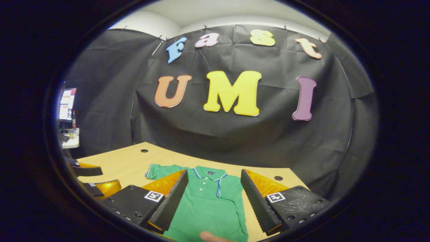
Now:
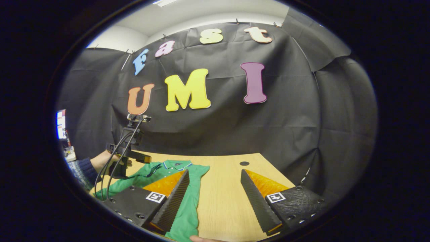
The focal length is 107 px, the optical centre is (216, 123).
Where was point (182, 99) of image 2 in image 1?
[226, 101]
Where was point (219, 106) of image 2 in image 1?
[267, 116]
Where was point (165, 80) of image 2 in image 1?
[207, 75]
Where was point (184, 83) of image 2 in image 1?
[232, 83]
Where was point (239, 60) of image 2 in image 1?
[292, 71]
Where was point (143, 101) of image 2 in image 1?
[176, 93]
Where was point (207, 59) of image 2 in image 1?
[259, 62]
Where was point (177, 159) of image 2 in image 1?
[209, 166]
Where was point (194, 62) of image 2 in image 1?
[244, 61]
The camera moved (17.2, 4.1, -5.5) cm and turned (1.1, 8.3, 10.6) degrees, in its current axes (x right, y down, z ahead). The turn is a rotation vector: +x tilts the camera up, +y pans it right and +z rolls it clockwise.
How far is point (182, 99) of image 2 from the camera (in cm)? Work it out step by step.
In image 1: (226, 101)
Lens distortion: too large to triangulate
Estimated depth ≈ 67.9 cm
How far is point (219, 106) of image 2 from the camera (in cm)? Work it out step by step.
In image 1: (267, 116)
Lens distortion: too large to triangulate
Estimated depth ≈ 64.1 cm
